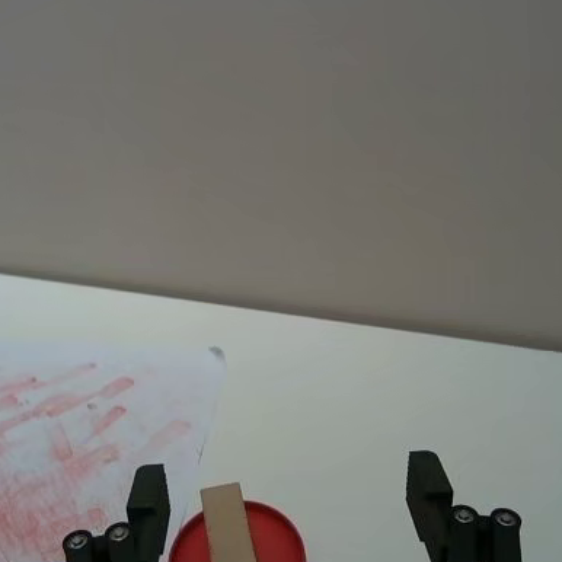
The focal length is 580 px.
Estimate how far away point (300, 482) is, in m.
0.315
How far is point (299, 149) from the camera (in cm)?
35.4
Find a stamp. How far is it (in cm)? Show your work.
Pixel: (226, 537)
Endpoints: (209, 547), (251, 540)
Apparent span = √((251 - 209)² + (547 - 540)²) = 43 px
True span ≈ 1.7 cm
Distance from the camera = focal length · true span / apparent span = 580 · 1.7 / 43 = 22.9 cm
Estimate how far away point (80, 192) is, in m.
0.422
